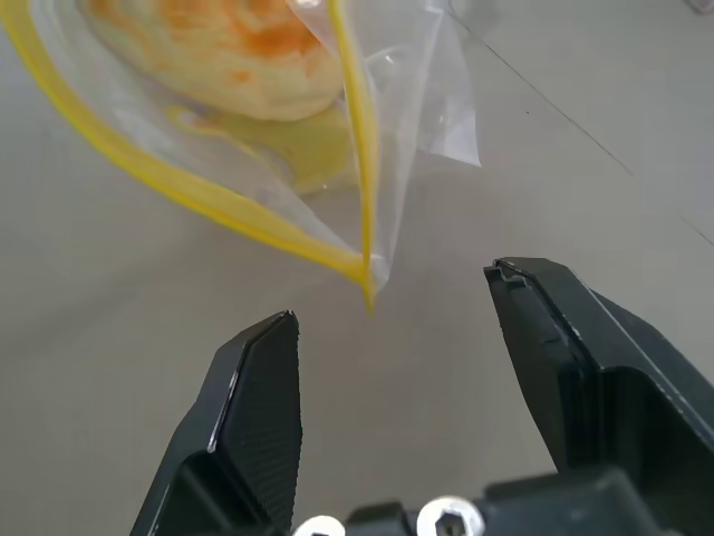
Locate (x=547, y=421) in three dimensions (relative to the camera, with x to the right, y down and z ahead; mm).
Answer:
(30, 24, 68)

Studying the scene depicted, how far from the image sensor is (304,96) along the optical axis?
132 mm

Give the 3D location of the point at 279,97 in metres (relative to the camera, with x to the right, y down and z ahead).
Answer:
(-0.021, -0.050, 0.130)

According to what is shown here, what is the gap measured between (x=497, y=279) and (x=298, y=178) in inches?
3.25

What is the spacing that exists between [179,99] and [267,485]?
0.105 m

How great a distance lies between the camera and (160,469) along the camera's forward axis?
61 millimetres

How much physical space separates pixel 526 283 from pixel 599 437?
0.087ft

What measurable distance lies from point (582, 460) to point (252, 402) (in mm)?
51

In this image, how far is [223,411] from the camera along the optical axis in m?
0.066

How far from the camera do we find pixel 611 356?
59 mm

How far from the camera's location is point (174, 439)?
6.4 centimetres

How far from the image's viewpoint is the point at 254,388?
0.248ft

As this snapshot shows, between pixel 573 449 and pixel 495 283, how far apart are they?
3.6 centimetres

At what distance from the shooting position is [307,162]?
0.149 metres

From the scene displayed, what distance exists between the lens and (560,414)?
0.208ft

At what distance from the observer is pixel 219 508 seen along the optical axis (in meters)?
0.063

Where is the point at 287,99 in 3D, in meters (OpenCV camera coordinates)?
(-0.019, -0.050, 0.131)
